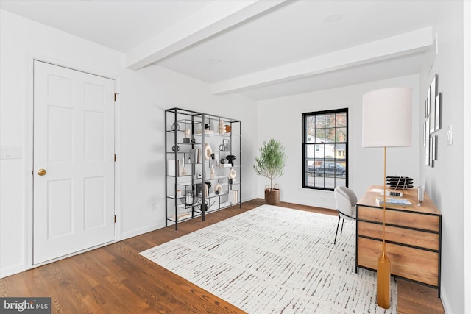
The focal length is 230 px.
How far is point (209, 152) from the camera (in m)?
4.359
